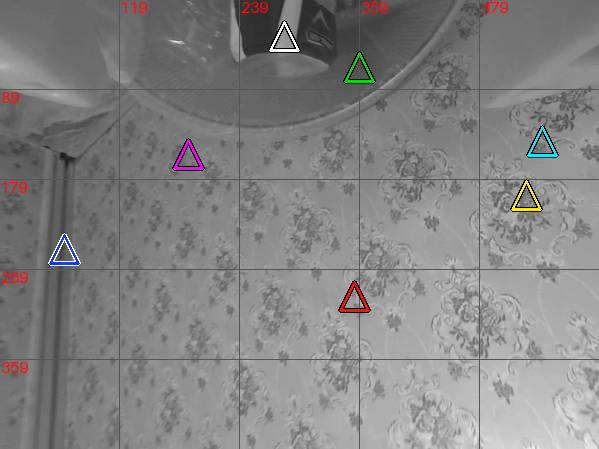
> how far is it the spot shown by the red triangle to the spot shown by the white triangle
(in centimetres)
around 21.4 cm
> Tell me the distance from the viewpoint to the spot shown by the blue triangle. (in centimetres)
around 65.0 cm
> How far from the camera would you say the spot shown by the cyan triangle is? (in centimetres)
around 26.8 cm
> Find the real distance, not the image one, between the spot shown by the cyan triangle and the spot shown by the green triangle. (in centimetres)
around 16.5 cm
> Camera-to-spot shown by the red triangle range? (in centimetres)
around 32.5 cm
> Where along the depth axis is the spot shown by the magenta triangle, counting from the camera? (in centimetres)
around 51.9 cm
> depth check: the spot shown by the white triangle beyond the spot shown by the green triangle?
no
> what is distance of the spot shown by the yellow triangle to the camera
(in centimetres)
around 26.6 cm
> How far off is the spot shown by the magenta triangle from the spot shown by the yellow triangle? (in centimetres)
around 41.5 cm
